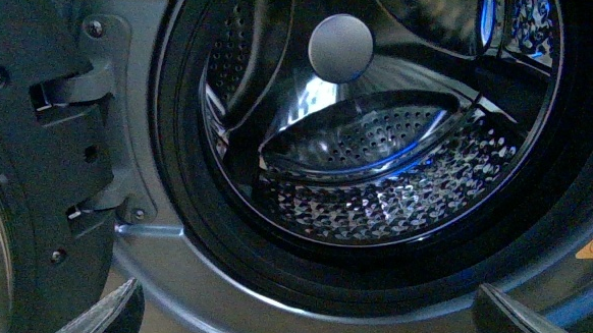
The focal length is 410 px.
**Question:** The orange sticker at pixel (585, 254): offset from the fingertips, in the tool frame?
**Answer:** Right: 26.0 centimetres / down: 12.9 centimetres / forward: 20.1 centimetres.

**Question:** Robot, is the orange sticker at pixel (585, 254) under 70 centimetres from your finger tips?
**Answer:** Yes.

